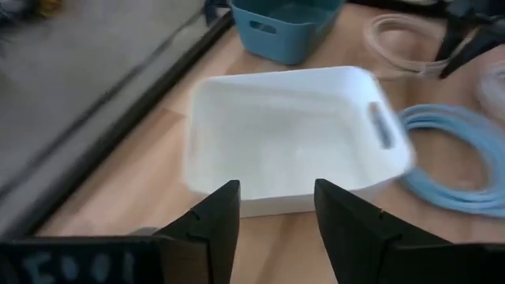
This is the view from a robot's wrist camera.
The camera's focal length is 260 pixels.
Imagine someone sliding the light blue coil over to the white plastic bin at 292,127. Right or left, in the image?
Left
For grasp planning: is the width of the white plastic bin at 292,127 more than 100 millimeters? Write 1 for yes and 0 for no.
1
